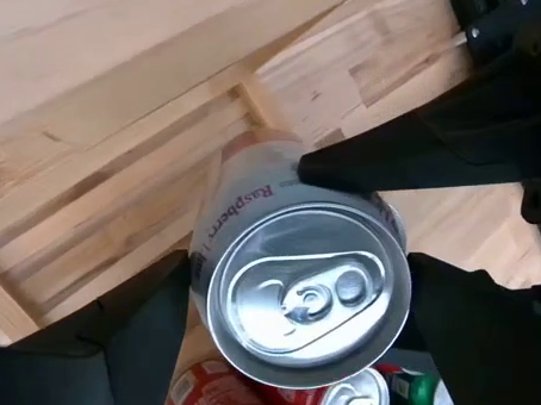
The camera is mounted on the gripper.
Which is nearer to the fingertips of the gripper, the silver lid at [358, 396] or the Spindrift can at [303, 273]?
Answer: Spindrift can
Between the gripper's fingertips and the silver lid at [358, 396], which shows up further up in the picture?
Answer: The gripper's fingertips
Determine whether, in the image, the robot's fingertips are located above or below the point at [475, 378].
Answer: Above
